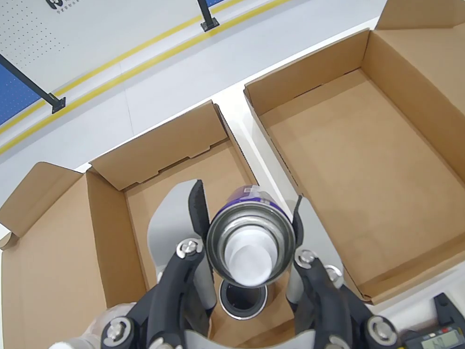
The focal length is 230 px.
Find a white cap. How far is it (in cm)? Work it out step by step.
Pixel: (251, 250)
Endpoints: (237, 283), (262, 228)
Size in the image = √((262 − 237)² + (283 − 228)²) = 60 px
Actual size ≈ 2.6 cm
Depth = focal length × actual size / size in the image = 230 × 2.6 / 60 = 10.0 cm
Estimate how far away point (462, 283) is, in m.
0.251
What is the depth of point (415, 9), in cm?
31.8
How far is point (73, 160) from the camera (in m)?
1.580
